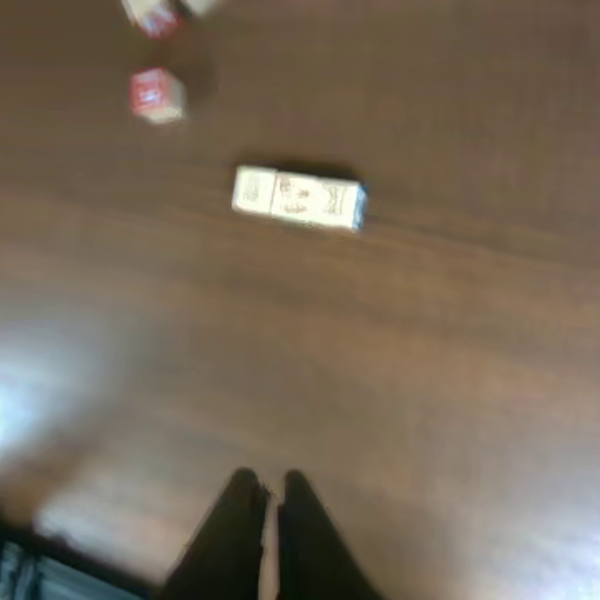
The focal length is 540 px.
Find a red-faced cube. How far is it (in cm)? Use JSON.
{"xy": [159, 94], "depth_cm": 42.6}
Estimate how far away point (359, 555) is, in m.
0.406
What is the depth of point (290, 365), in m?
0.424
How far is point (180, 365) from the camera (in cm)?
45.5
